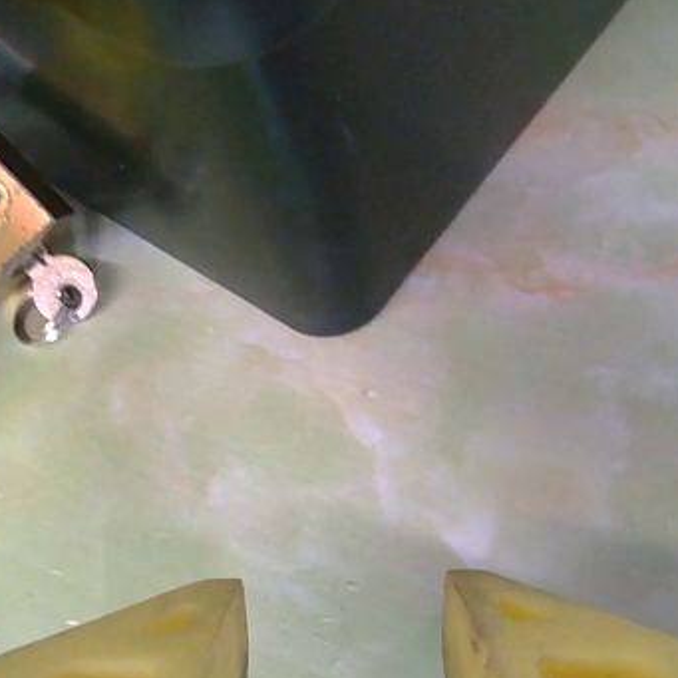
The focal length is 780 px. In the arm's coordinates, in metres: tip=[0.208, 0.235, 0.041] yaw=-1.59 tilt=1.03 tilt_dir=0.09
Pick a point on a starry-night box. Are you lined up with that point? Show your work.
Starry-night box: at (386, 32)
Going straight down, the gripper lands at: (384, 657)
Offset right in the image ≈ 0.014 m
Offset up in the image ≈ 0.071 m
Image right, in the arm's axes = (cos(yaw), sin(yaw)) = (cos(-1.59), sin(-1.59)) = (-0.019, -1.000)
Image up, in the arm's axes = (-sin(yaw), cos(yaw)) = (1.000, -0.019)
Move = offset right × image right + offset up × image up = 0.014 × (-0.019, -1.000) + 0.071 × (1.000, -0.019) = (0.071, -0.015) m
Goal = tip + move = (0.208, 0.235) + (0.071, -0.015) = (0.279, 0.220) m
Distance to move = √(0.071² + (-0.015)²) = 0.073 m
Lined up (within 0.02 m)? 0.073 ≥ 0.02, so no
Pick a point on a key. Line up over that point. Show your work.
Key: at (56, 295)
Going straight down, the gripper lands at: (384, 657)
Offset right in the image ≈ -0.062 m
Offset up in the image ≈ 0.070 m
Image right, in the arm's axes = (cos(yaw), sin(yaw)) = (cos(-1.59), sin(-1.59)) = (-0.019, -1.000)
Image up, in the arm's axes = (-sin(yaw), cos(yaw)) = (1.000, -0.019)
Move = offset right × image right + offset up × image up = -0.062 × (-0.019, -1.000) + 0.070 × (1.000, -0.019) = (0.071, 0.061) m
Goal = tip + move = (0.208, 0.235) + (0.071, 0.061) = (0.279, 0.296) m
Distance to move = √(0.071² + 0.061²) = 0.094 m
Lined up already (within 0.02 m)? 0.094 ≥ 0.02, so no
